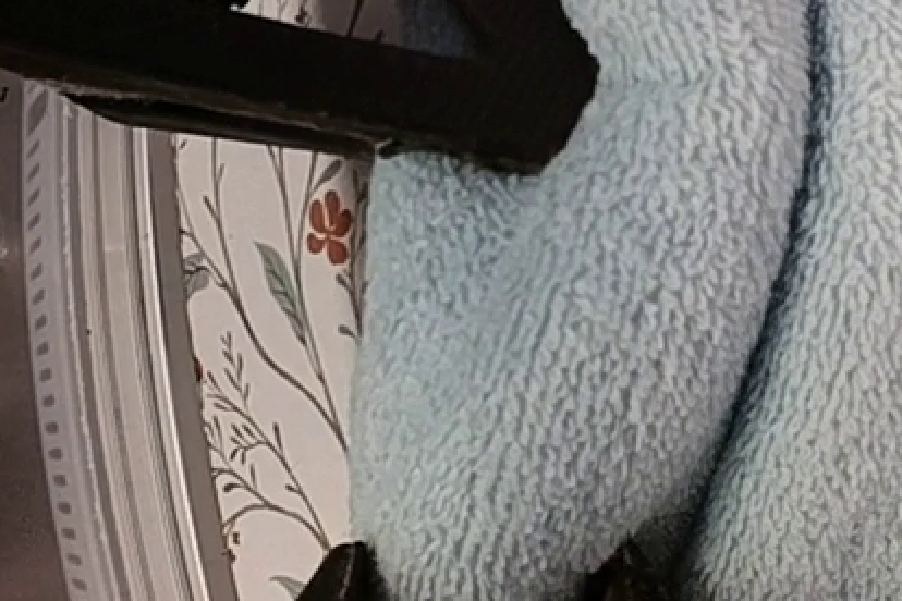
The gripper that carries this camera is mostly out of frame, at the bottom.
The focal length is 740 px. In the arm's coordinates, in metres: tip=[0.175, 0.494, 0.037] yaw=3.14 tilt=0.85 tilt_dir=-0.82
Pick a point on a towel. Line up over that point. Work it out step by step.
Towel: pixel (565, 316)
Going straight down, the gripper lands at: (483, 572)
Gap right in the image ≈ 0.021 m
Gap up in the image ≈ 0.036 m
Image right, in the arm's axes = (cos(yaw), sin(yaw)) = (cos(3.14), sin(3.14)) = (-1.000, 0.002)
Image up, in the arm's axes = (-sin(yaw), cos(yaw)) = (-0.002, -1.000)
Move = gap right × image right + gap up × image up = 0.021 × (-1.000, 0.002) + 0.036 × (-0.002, -1.000) = (-0.021, -0.036) m
Goal = tip + move = (0.175, 0.494) + (-0.021, -0.036) = (0.154, 0.458) m
Distance to move = √((-0.021)² + (-0.036)²) = 0.042 m
Lined up already (within 0.02 m)? 0.042 ≥ 0.02, so no
